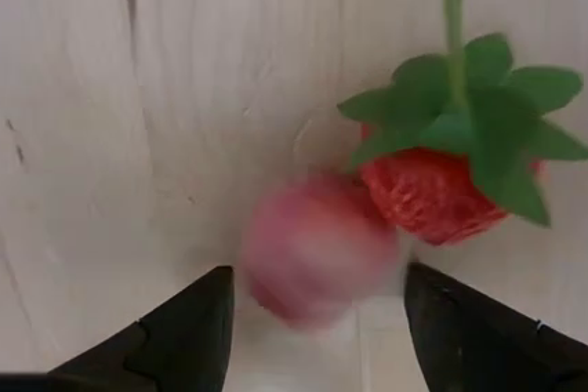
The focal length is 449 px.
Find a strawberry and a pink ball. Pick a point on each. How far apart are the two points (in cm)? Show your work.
Strawberry: pixel (439, 173), depth ≈ 7.4 cm
Pink ball: pixel (315, 251), depth ≈ 9.0 cm
Gap across the image ≈ 2.4 cm
Depth gap = 9.0 − 7.4 = 1.6 cm
Total distance = √(gap across the image² + depth gap²) = √(2.4² + 1.6²) = 2.9 cm
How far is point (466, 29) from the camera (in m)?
0.083
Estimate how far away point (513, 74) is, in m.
0.084
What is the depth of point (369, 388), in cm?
11.7
